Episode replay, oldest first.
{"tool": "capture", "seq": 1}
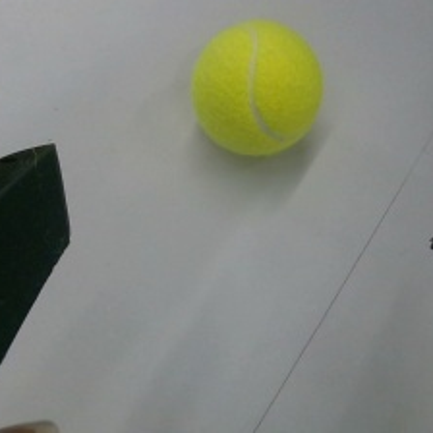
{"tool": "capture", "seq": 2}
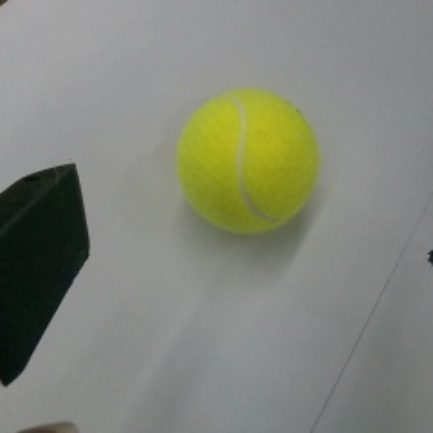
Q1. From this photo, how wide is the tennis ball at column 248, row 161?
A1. 61 mm

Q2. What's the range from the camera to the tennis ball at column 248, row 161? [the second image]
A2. 155 mm

